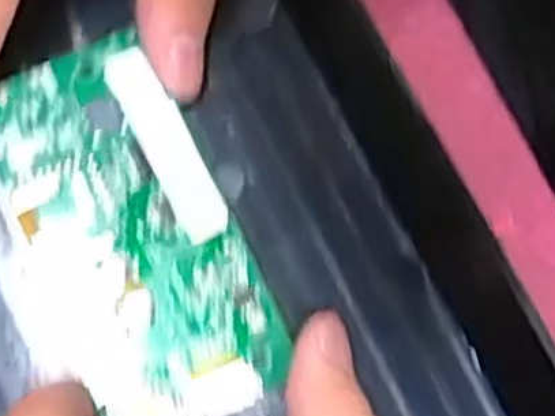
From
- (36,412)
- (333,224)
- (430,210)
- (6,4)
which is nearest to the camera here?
(36,412)

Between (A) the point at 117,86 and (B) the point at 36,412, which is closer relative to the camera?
(B) the point at 36,412

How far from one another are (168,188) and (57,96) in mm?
36

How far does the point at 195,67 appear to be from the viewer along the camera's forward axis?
23.5cm

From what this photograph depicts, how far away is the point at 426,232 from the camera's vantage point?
276mm

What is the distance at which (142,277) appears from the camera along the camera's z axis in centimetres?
22.7

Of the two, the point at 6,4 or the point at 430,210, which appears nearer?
the point at 6,4

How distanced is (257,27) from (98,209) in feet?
0.209

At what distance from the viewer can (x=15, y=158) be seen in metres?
0.232

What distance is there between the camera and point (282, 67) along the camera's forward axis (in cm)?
24.9

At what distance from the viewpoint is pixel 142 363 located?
0.222 metres

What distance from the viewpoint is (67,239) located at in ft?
0.753

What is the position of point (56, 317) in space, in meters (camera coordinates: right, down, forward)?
(-0.053, 0.026, 0.227)

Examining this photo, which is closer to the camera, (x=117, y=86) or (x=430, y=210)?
(x=117, y=86)

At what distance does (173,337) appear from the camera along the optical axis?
224 mm

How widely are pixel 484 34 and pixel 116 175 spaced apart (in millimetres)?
282

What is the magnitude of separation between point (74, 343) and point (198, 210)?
0.043m

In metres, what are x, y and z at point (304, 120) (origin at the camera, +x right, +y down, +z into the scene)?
(0.007, -0.023, 0.248)

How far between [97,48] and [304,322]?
0.282ft

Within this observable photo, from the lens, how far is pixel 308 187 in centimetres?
24.5

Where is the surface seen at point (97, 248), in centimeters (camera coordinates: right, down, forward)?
(-4.3, 1.0, 22.9)

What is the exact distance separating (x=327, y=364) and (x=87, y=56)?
0.096 metres

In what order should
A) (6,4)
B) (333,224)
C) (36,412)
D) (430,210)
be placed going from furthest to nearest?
(430,210) > (333,224) > (6,4) > (36,412)
